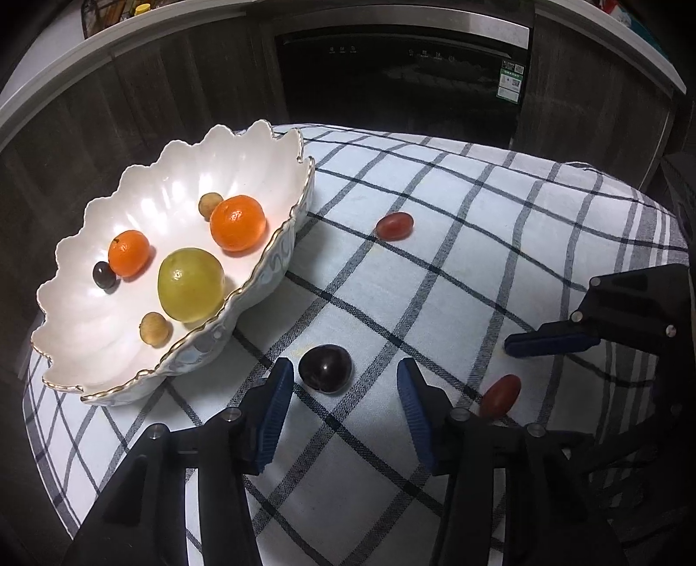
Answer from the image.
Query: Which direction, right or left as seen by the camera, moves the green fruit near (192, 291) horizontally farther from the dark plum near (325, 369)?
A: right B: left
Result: B
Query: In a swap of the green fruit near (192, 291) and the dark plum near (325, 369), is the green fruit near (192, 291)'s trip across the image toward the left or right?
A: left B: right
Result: B
